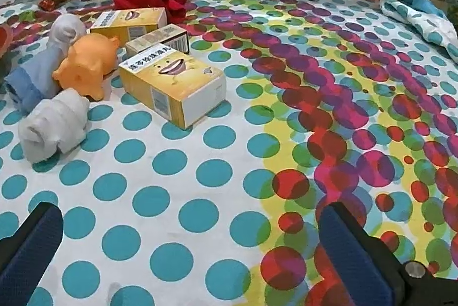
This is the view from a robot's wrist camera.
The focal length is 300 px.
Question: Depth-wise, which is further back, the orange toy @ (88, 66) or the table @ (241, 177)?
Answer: the orange toy

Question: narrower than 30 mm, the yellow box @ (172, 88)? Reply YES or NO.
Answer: NO

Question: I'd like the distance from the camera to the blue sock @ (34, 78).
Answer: 259 mm

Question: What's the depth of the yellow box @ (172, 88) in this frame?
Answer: 234 mm

